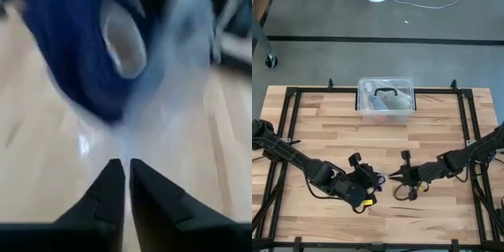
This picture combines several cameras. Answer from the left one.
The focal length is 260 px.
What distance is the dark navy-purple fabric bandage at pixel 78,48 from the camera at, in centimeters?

about 9 cm

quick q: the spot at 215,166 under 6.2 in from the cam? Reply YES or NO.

NO

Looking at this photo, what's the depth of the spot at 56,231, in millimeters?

about 34 mm

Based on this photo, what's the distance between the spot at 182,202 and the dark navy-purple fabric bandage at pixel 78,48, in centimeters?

about 6 cm

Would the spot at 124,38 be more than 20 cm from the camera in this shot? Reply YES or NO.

NO

